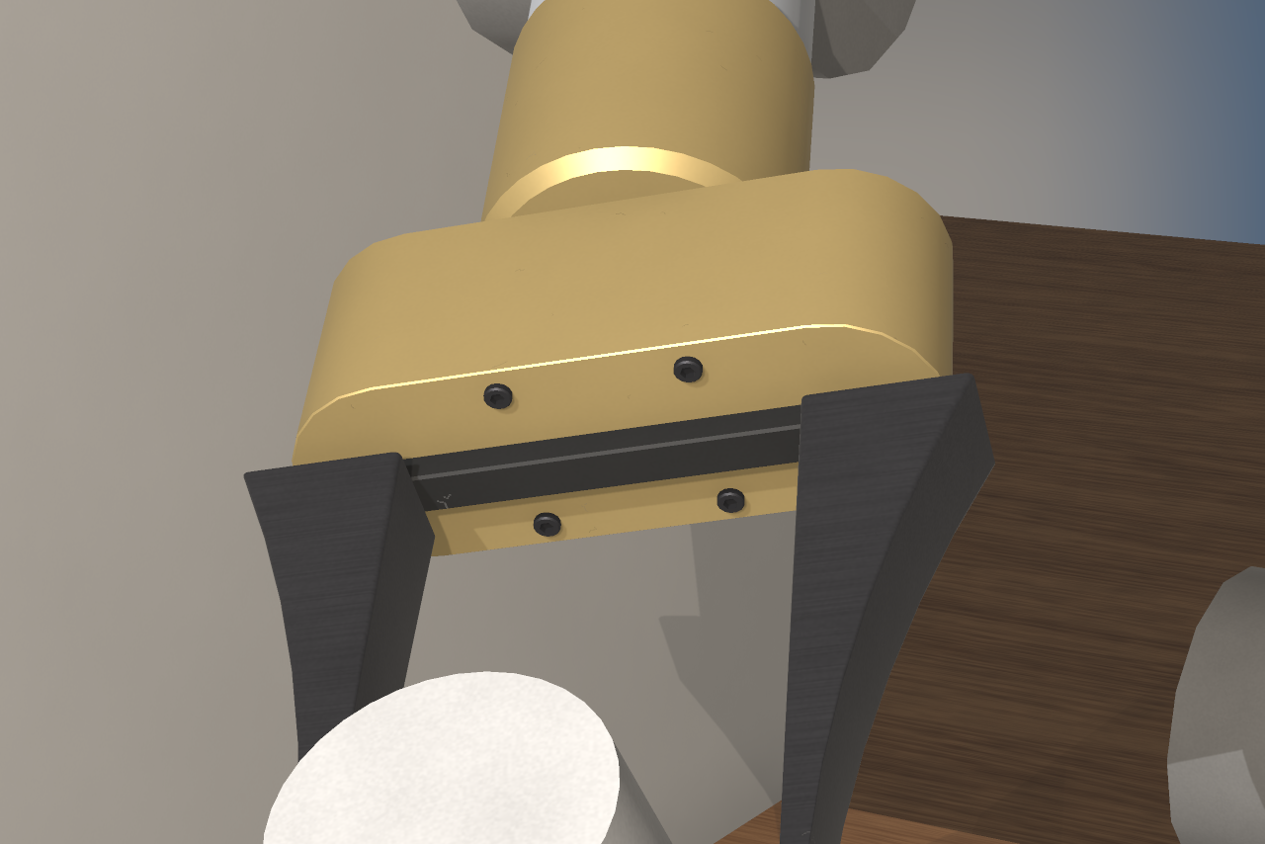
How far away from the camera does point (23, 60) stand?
0.738 metres

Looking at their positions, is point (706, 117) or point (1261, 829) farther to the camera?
point (1261, 829)

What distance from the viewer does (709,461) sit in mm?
518

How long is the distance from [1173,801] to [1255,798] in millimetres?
22

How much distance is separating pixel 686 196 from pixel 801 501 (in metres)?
0.076

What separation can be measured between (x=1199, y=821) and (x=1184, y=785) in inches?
0.40

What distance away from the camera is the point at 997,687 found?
124.86 inches

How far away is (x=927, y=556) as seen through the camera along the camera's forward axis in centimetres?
49.2

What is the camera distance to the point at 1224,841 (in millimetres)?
729

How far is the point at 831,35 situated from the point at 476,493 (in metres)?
0.159

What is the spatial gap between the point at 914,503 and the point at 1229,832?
0.273m

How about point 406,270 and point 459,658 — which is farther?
point 459,658

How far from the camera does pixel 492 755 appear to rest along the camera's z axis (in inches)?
16.03

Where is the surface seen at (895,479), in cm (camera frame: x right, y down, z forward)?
(4.3, 0.9, 48.6)

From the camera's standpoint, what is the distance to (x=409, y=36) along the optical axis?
34.33 inches

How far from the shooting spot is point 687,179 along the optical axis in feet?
1.770

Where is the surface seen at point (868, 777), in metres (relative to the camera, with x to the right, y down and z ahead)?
(0.229, 0.346, 2.918)

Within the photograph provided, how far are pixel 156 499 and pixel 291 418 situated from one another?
0.193ft

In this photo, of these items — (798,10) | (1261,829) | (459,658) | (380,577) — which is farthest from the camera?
(459,658)

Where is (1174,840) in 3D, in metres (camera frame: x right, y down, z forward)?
(0.497, 0.384, 2.750)

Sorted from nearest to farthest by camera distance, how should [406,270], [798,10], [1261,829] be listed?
1. [406,270]
2. [798,10]
3. [1261,829]

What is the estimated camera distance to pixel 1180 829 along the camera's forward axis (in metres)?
0.734

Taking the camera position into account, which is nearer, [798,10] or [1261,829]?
[798,10]
